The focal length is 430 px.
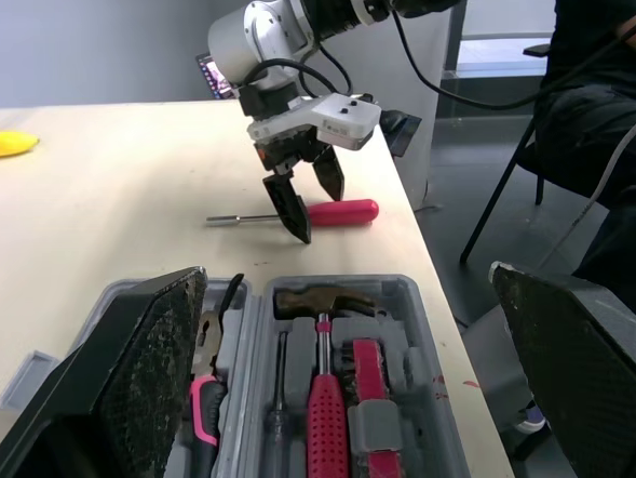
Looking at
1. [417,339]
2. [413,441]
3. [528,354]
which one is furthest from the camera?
[417,339]

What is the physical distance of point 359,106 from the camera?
1.125 feet

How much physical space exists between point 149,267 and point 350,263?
0.587 feet

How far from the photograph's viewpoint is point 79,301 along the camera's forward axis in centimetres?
34.5

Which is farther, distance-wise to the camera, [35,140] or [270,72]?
[35,140]

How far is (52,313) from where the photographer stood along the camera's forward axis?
336 millimetres

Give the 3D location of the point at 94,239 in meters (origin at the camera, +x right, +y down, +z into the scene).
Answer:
(-0.222, 0.001, 0.418)

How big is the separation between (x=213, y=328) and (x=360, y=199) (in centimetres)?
22.6

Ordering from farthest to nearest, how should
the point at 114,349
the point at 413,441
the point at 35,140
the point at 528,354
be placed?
the point at 35,140
the point at 413,441
the point at 528,354
the point at 114,349

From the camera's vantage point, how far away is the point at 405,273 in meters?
0.363

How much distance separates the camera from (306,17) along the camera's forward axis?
0.339 m

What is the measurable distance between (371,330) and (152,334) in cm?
23.7

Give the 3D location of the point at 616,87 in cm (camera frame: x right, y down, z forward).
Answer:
(68.0, -34.6, 96.7)

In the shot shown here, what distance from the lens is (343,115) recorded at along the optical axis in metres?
0.329

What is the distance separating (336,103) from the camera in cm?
34.4

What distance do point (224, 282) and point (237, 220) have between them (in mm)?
110

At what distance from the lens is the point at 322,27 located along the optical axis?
1.126 ft

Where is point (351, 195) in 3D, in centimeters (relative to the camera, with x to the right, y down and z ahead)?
(3.7, -4.6, 46.6)

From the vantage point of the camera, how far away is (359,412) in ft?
0.795

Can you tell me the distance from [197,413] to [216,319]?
0.075 meters

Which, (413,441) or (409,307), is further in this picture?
(409,307)

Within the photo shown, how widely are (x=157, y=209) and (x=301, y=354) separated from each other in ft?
0.876

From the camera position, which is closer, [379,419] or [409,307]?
[379,419]
